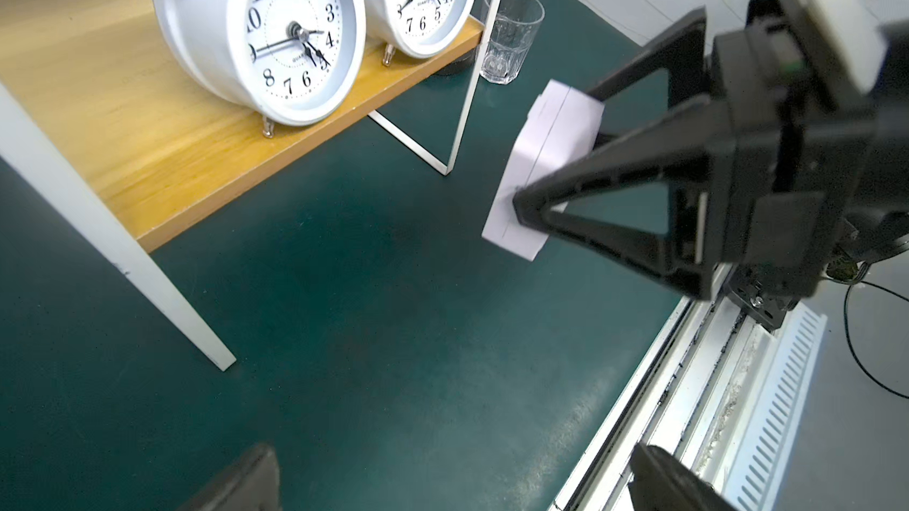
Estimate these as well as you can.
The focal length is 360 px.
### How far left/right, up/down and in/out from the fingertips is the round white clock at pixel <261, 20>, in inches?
left: 3.3, up: 4.1, forward: 4.7

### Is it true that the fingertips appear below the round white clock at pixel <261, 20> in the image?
yes

